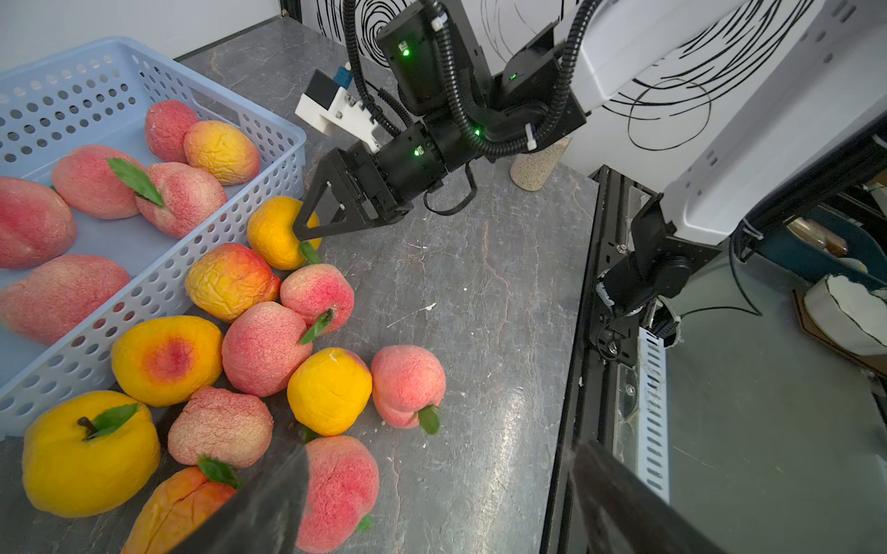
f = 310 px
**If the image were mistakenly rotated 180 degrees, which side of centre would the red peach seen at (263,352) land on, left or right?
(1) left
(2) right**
2

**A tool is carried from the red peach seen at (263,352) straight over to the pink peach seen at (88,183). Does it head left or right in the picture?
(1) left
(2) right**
1

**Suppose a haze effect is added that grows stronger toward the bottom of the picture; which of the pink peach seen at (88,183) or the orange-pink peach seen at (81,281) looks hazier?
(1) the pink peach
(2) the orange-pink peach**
2

